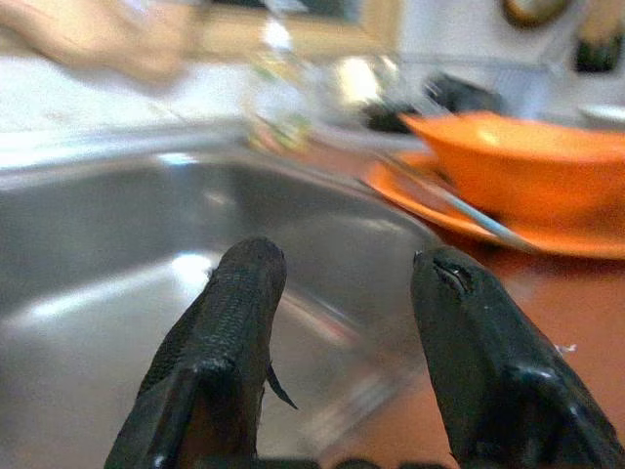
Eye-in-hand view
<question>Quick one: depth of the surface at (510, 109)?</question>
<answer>Somewhere near 25.9 inches.</answer>
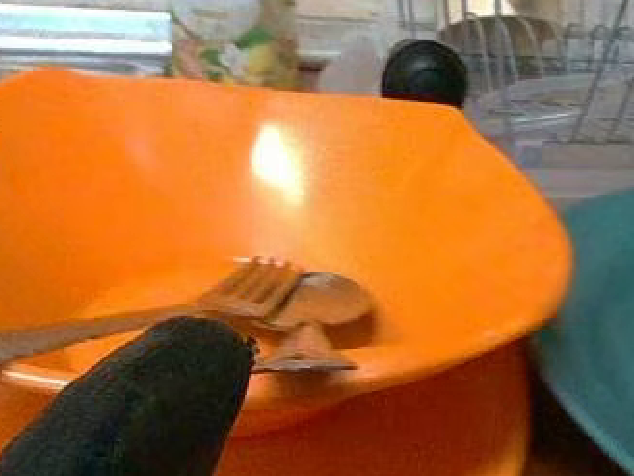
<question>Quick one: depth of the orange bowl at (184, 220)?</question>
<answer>Somewhere near 11.3 inches.</answer>
